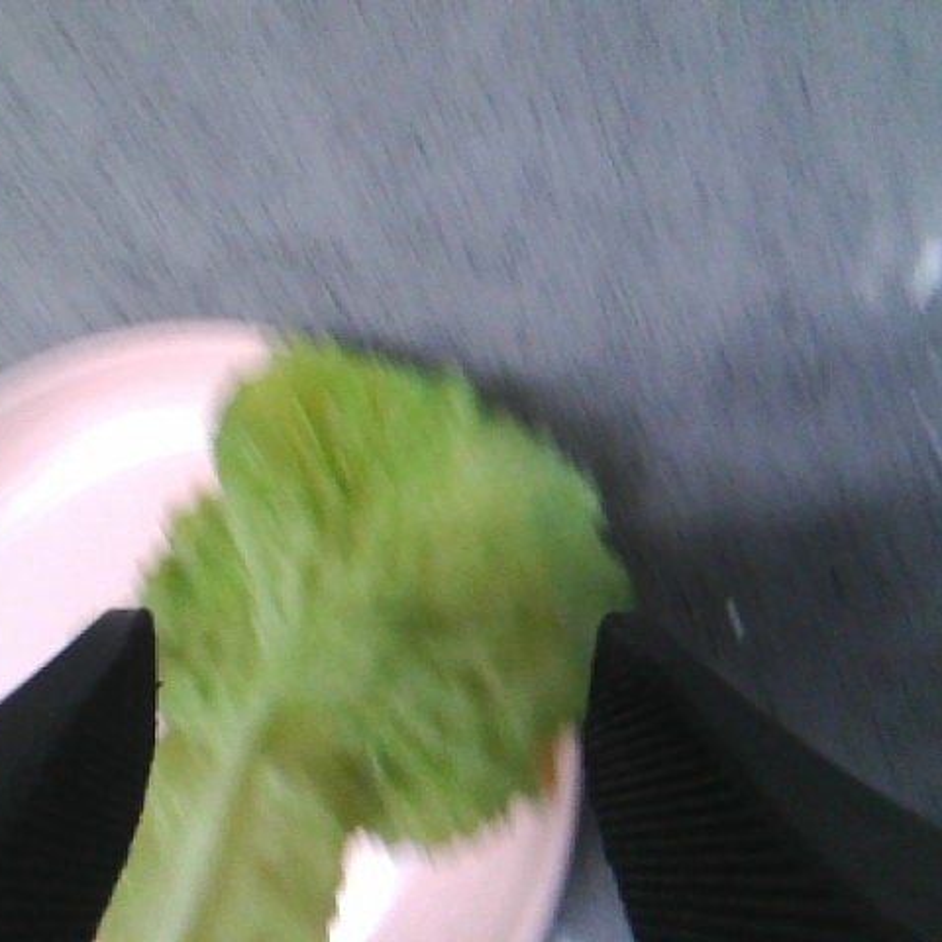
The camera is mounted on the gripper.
how far forward along the tool axis is the pink plate relative to the finger tips
Answer in inches. Digits only.
=> 5.6
Do you need to move left to be aligned with the pink plate? Reply YES or NO.
=> YES.
